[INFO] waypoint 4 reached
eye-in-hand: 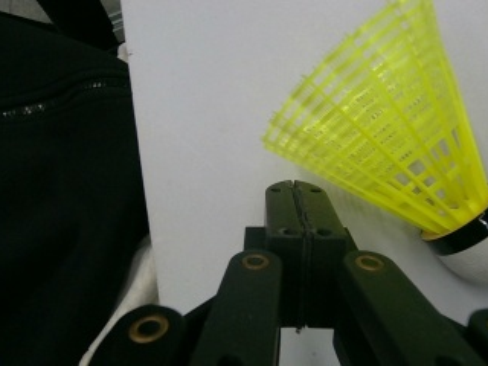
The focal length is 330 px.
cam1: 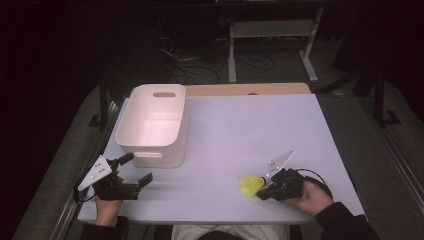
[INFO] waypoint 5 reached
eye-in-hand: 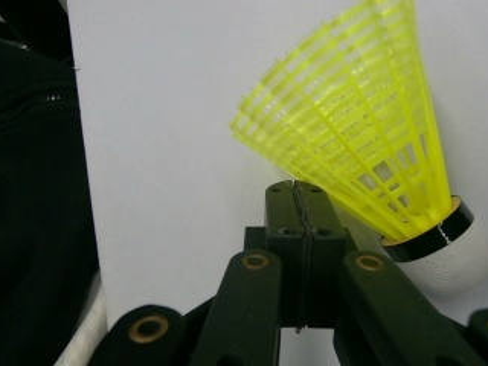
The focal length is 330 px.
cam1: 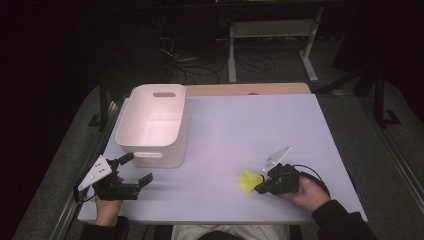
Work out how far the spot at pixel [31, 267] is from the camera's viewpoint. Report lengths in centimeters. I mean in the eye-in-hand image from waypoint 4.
19.3
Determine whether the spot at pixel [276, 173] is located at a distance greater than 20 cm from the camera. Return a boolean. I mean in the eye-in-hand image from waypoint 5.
False
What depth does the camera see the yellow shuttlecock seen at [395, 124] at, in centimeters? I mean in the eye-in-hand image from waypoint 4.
8.4
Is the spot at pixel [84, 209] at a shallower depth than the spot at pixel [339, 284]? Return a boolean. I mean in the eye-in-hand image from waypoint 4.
False
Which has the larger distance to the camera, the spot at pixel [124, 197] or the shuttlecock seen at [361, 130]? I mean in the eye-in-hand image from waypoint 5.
spot at pixel [124, 197]
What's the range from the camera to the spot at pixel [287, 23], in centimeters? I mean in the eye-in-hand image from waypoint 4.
15.8
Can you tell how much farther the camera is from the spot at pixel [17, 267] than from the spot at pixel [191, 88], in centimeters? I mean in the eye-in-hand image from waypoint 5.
4.1
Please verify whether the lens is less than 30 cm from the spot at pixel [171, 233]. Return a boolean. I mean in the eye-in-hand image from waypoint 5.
True
